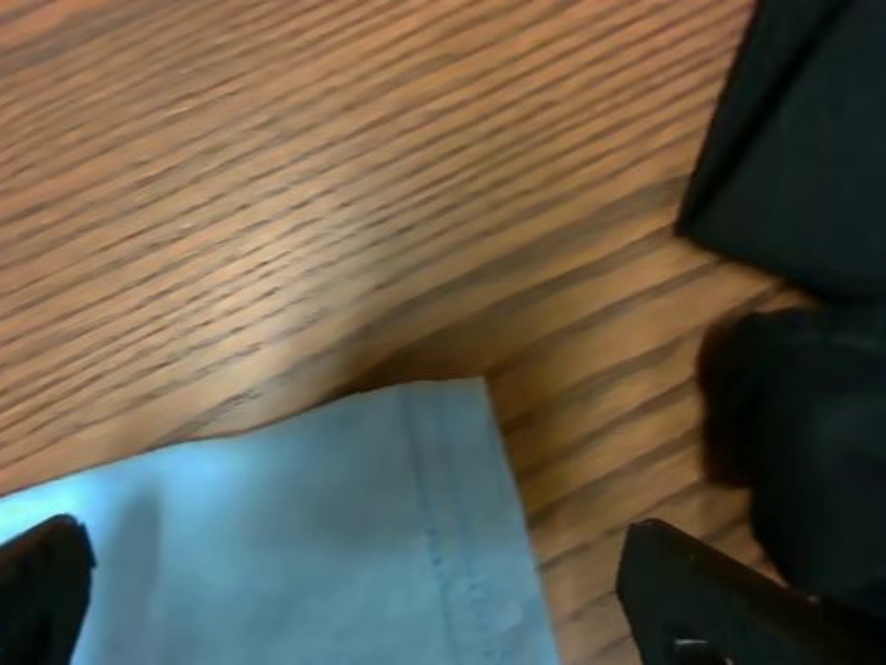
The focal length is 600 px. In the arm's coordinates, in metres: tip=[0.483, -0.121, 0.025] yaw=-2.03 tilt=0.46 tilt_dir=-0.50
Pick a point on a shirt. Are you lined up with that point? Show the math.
Shirt: pixel (322, 499)
Going straight down, the gripper lands at: (351, 501)
Offset right in the picture ≈ -0.007 m
Offset up in the picture ≈ 0.000 m
Picture right, in the arm's axes = (cos(yaw), sin(yaw)) = (cos(-2.03), sin(-2.03)) = (-0.443, -0.896)
Picture up, in the arm's axes = (-sin(yaw), cos(yaw)) = (0.896, -0.443)
Move = offset right × picture right + offset up × picture up = -0.007 × (-0.443, -0.896) + 0.000 × (0.896, -0.443) = (0.003, 0.006) m
Goal = tip + move = (0.483, -0.121) + (0.003, 0.006) = (0.486, -0.115) m
Distance to move = √(0.003² + 0.006²) = 0.007 m
Lined up (within 0.02 m)? 0.007 < 0.02, so yes
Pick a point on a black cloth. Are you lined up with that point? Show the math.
Black cloth: pixel (838, 278)
Going straight down, the gripper lands at: (351, 501)
Offset right in the picture ≈ 0.092 m
Offset up in the picture ≈ 0.046 m
Picture right, in the arm's axes = (cos(yaw), sin(yaw)) = (cos(-2.03), sin(-2.03)) = (-0.443, -0.896)
Picture up, in the arm's axes = (-sin(yaw), cos(yaw)) = (0.896, -0.443)
Move = offset right × picture right + offset up × picture up = 0.092 × (-0.443, -0.896) + 0.046 × (0.896, -0.443) = (0.000, -0.103) m
Goal = tip + move = (0.483, -0.121) + (0.000, -0.103) = (0.483, -0.224) m
Distance to move = √(0.000² + (-0.103)²) = 0.103 m
Lined up (within 0.02 m)? 0.103 ≥ 0.02, so no
